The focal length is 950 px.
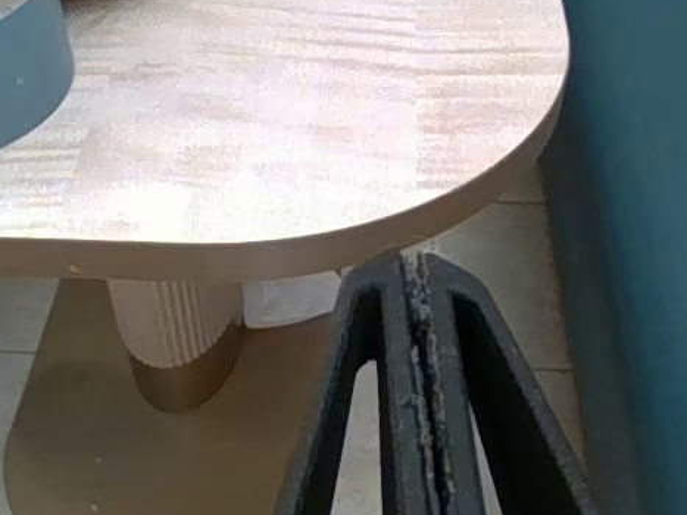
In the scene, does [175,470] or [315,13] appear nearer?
[315,13]

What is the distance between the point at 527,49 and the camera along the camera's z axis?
417 millimetres

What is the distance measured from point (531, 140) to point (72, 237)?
17.9 cm

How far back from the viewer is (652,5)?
101.2 centimetres

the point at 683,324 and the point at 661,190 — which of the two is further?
the point at 661,190

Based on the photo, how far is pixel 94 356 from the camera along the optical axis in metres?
1.235

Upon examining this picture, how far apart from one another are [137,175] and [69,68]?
0.230 feet

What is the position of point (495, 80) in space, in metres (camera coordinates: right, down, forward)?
(0.062, -0.073, 0.403)

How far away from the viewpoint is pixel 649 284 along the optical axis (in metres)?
0.748

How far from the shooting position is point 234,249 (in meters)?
0.341

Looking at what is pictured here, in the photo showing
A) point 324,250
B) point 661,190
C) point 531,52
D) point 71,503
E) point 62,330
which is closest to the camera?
point 324,250

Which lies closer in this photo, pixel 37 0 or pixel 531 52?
pixel 37 0

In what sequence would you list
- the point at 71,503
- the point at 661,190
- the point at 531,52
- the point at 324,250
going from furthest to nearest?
the point at 71,503 → the point at 661,190 → the point at 531,52 → the point at 324,250

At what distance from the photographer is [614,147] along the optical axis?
0.869 metres

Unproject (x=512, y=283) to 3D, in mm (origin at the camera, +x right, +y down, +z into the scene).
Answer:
(235, 38, 1341)

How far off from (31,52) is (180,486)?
0.807 meters

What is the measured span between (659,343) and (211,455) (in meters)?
0.598

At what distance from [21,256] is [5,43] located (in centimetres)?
8.0

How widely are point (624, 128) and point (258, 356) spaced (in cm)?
56.2

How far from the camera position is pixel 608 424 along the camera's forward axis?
2.592ft

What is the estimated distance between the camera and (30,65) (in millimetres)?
372

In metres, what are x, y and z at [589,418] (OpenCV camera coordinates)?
(0.222, 0.147, 0.862)

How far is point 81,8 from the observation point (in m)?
0.451
